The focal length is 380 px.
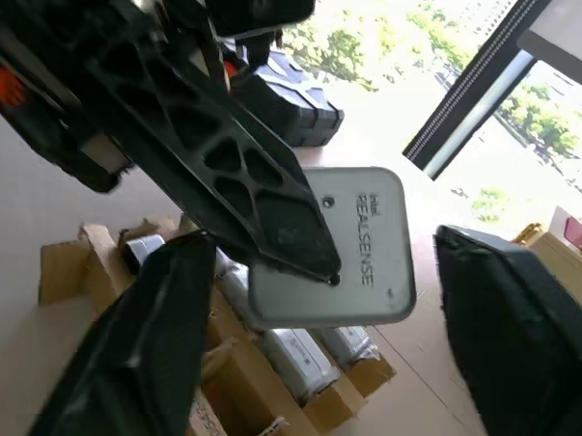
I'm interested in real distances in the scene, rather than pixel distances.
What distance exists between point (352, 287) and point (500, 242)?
0.038 metres

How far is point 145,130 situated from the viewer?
8.8 cm

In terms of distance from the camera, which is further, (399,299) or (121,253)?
(121,253)

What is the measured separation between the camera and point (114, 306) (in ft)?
0.223

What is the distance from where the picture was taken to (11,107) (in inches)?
3.80

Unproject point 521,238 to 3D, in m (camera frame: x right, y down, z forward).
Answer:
(0.225, 0.020, 0.369)

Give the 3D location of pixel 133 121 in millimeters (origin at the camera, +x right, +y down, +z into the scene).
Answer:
(-37, -23, 88)

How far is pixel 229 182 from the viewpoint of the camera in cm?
8.9

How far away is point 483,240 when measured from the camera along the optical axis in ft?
0.267

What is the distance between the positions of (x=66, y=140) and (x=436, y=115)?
0.824 metres

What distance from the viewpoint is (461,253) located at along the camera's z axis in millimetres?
85

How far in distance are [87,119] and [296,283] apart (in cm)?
6.7

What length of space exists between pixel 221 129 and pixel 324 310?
5.2 cm

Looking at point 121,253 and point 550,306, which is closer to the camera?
point 550,306

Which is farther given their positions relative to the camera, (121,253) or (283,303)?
(121,253)

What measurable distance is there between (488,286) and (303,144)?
41.0 centimetres

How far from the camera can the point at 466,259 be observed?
8.1cm

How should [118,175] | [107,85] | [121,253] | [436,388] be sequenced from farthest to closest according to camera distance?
[436,388], [121,253], [118,175], [107,85]

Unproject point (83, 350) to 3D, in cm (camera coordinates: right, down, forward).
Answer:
(-3.5, 2.2, 6.3)

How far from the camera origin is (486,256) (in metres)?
0.075

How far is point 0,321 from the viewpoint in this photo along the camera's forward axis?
213mm

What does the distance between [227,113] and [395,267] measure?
2.37 inches

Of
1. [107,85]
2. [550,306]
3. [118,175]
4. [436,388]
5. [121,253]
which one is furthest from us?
[436,388]
